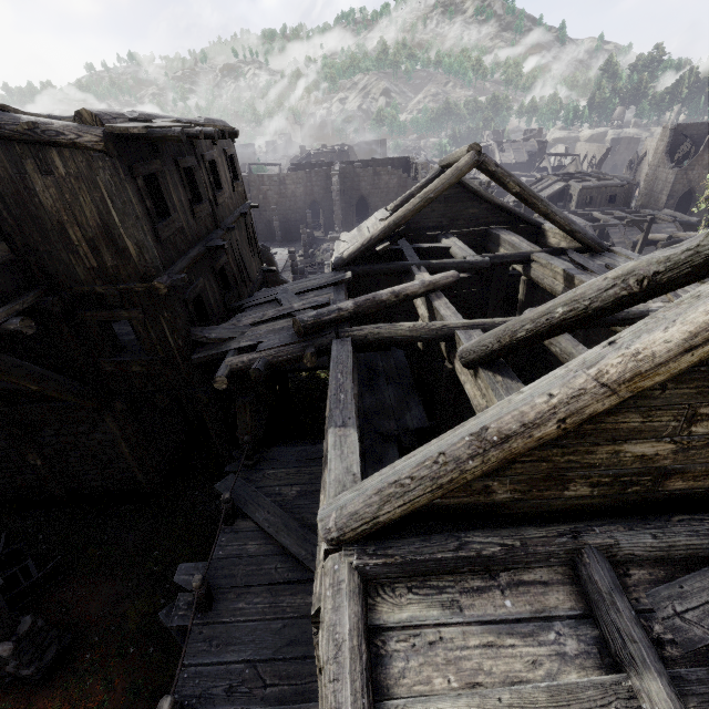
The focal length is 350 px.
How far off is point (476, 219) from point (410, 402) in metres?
9.68

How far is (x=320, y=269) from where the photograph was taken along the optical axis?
100ft

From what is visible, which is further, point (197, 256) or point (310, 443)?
point (310, 443)

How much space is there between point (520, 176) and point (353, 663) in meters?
72.4

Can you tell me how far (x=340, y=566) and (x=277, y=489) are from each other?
506 centimetres

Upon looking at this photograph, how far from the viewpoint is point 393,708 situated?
2.55 m

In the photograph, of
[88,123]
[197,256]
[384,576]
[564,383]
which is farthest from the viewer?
[197,256]

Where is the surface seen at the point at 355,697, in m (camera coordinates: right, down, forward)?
(0.00, 2.41, 2.49)

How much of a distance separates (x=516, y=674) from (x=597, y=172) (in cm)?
5687

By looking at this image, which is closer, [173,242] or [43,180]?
[43,180]

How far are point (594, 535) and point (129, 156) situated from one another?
9.30 meters

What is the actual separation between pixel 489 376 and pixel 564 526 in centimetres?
262

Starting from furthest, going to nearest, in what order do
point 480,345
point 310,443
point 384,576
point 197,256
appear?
point 310,443, point 197,256, point 480,345, point 384,576

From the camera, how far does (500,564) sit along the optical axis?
3154 millimetres

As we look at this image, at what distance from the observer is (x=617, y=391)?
8.29ft

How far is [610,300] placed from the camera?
154 inches

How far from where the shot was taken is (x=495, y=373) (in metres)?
5.63

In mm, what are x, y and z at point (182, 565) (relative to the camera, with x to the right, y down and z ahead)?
(-3162, 3874, 6508)

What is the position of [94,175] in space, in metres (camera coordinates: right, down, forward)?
(-4.66, -3.21, 6.36)

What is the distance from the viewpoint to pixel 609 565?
10.2ft

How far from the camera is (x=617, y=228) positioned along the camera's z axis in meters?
31.0

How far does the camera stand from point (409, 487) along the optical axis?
303 centimetres

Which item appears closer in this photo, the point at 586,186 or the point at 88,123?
the point at 88,123
